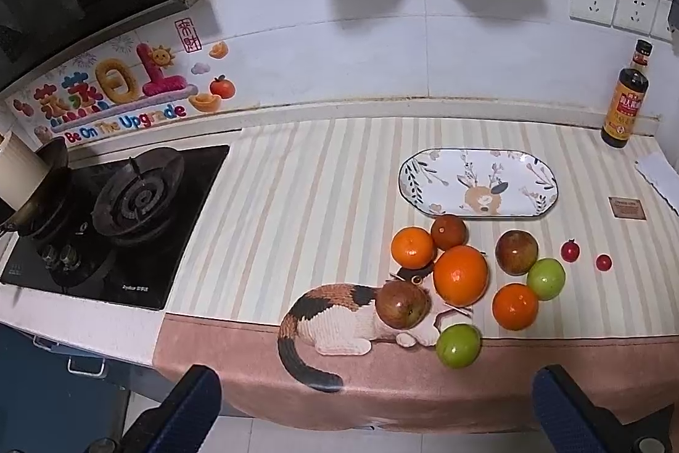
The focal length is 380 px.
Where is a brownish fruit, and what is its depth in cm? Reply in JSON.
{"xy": [401, 303], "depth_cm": 47.9}
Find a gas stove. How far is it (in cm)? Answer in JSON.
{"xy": [113, 242], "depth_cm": 66.1}
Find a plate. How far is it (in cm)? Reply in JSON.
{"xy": [470, 183], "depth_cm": 63.5}
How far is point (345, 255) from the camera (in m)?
0.591
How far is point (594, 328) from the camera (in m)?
0.478
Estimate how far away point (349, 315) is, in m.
0.535
